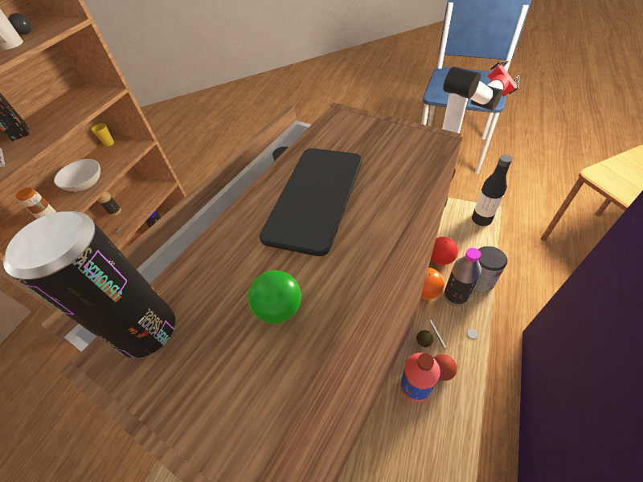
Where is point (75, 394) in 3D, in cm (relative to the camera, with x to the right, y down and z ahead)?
(-111.4, 69.5, 159.7)

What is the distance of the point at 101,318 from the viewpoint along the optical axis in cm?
24.5

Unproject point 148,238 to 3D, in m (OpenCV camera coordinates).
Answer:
(-0.201, -0.002, 0.409)

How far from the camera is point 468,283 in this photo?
81.9 centimetres

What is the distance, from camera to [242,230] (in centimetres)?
38.6

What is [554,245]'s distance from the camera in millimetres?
1872

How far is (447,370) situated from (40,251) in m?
0.755

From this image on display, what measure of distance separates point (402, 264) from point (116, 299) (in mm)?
292

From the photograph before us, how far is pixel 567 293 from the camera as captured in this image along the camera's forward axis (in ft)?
3.998

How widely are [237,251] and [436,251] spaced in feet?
2.301

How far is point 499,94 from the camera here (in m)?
0.971

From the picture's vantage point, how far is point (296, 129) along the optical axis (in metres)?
0.573

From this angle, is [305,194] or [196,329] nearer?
[196,329]

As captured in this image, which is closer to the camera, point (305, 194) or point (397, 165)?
point (305, 194)

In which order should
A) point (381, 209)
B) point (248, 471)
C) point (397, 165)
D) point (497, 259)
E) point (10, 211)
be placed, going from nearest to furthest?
point (248, 471) < point (381, 209) < point (397, 165) < point (497, 259) < point (10, 211)

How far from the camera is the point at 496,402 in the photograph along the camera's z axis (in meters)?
1.425

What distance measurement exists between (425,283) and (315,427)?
23.97 inches

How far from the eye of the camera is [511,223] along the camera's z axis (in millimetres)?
1988

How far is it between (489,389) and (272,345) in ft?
4.825

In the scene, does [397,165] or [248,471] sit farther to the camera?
[397,165]

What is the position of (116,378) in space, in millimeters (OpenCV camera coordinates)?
(-172, 115, 294)

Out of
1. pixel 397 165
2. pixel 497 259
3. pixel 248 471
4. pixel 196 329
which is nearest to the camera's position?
pixel 248 471

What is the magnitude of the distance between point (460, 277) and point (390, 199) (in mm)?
499
